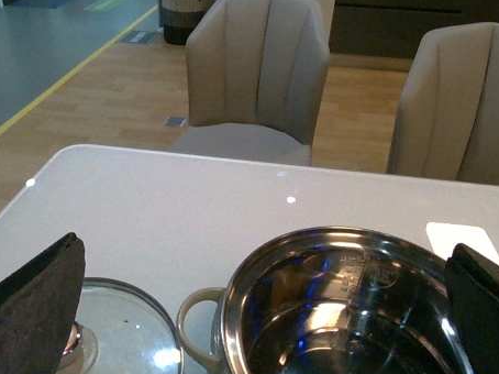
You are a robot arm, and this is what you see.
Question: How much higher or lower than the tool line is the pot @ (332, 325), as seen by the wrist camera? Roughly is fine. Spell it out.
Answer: Down: twenty-nine centimetres

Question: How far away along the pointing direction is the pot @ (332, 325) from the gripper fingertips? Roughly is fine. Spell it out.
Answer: Twenty-two centimetres

